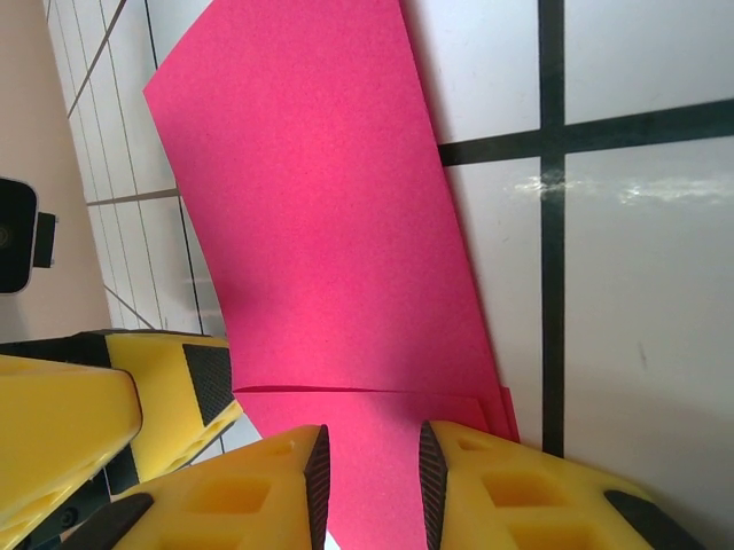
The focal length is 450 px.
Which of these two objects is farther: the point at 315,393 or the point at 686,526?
the point at 315,393

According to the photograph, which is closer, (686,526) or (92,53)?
(686,526)

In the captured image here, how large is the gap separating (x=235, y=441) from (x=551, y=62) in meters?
0.223

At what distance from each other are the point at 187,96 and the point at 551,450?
0.136 m

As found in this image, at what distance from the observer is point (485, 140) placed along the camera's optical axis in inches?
2.96

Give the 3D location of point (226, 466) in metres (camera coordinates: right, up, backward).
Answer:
(-0.022, -0.030, -0.072)

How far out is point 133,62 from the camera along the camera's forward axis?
0.793 feet

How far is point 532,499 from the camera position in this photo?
7.1 cm

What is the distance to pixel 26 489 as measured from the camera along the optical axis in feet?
0.303

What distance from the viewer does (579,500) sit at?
2.40 inches

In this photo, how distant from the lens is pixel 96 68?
0.327 m

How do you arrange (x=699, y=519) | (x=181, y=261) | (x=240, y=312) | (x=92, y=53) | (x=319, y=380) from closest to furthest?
(x=699, y=519)
(x=319, y=380)
(x=240, y=312)
(x=181, y=261)
(x=92, y=53)

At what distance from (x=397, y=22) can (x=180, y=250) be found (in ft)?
0.629

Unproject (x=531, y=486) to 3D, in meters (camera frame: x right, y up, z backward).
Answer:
(0.026, -0.033, -0.071)

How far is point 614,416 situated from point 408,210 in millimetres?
49

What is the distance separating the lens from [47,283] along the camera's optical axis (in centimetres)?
56.1

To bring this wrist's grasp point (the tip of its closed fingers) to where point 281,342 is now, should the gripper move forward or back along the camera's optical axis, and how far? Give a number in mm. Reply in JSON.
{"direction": "forward", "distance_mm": 36}

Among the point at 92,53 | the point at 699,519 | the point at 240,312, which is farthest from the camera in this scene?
the point at 92,53

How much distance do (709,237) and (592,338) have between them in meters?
0.021

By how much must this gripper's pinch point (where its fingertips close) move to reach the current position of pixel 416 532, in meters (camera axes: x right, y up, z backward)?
(0.010, -0.025, -0.013)

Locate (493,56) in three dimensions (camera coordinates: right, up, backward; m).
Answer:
(0.020, 0.035, -0.071)

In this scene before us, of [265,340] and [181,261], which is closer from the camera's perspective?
[265,340]

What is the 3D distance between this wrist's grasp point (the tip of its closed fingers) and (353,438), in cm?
2.3

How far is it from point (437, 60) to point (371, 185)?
2.6 centimetres

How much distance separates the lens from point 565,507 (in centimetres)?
6.0

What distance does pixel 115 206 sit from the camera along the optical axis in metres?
0.385

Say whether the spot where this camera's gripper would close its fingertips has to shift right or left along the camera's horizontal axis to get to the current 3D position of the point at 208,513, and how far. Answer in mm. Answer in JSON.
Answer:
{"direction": "left", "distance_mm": 23}
